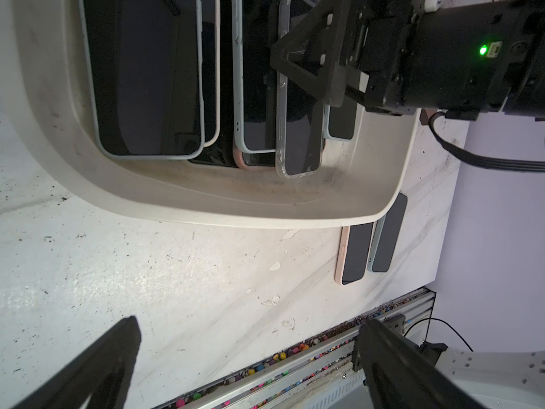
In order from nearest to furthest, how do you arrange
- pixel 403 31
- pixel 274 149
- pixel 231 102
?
1. pixel 403 31
2. pixel 231 102
3. pixel 274 149

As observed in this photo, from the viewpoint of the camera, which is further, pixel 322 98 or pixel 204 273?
pixel 204 273

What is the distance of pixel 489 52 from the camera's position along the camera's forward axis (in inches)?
5.31

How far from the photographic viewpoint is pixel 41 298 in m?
0.157

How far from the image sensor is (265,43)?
0.202m

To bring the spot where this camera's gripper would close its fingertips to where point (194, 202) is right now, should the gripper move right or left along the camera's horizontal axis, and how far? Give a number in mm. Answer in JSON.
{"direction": "left", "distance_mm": 46}

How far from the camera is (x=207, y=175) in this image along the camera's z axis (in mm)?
218

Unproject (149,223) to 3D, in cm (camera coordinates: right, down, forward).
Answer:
(-11.1, 1.6, 19.7)

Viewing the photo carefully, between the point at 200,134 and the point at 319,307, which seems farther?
the point at 319,307

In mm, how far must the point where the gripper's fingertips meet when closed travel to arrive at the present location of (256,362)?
267

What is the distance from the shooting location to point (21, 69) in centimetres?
8.2

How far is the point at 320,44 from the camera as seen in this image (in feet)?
0.594

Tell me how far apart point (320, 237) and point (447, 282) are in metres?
0.588

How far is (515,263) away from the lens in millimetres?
614

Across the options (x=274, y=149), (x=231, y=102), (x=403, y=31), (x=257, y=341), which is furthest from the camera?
(x=257, y=341)

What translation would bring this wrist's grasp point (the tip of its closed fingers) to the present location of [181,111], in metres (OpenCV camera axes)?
(-0.061, -0.115, 0.072)

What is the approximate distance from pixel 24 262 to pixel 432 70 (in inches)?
11.85

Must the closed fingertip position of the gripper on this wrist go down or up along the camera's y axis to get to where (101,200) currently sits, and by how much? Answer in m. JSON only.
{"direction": "up", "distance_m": 0.051}

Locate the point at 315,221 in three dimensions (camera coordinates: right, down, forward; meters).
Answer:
(0.037, 0.014, 0.211)

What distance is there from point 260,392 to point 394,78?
15.02 inches

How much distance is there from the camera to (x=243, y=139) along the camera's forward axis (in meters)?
0.199

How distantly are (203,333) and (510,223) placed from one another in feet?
2.484

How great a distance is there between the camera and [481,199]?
2.150 ft

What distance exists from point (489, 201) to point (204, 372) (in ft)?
2.514

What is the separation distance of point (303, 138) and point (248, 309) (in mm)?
202

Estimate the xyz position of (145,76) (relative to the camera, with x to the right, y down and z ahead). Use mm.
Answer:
(-90, -85, 154)
